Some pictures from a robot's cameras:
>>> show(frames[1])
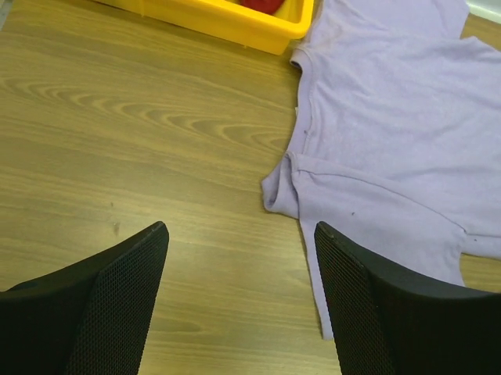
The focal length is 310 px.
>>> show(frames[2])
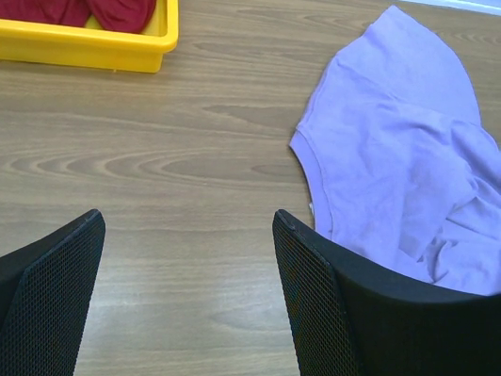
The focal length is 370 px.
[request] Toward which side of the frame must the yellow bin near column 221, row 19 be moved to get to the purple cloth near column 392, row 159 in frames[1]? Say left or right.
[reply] right
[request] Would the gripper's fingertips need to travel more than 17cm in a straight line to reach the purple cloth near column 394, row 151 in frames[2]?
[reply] Yep
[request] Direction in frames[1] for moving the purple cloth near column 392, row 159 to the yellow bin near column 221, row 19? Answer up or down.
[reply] up
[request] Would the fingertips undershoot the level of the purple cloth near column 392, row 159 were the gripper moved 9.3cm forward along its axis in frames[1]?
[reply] Yep
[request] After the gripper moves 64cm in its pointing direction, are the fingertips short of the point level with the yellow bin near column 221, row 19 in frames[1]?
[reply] Nope
